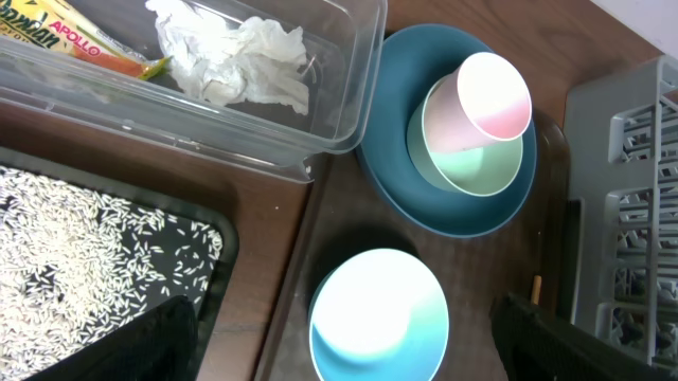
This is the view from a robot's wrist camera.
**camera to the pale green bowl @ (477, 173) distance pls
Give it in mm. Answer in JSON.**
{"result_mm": 347}

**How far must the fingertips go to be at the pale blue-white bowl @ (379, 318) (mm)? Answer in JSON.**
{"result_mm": 231}

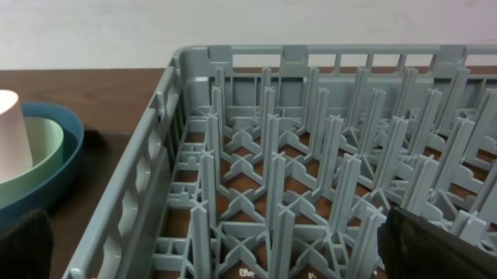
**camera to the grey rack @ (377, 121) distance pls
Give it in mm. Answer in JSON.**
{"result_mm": 349}

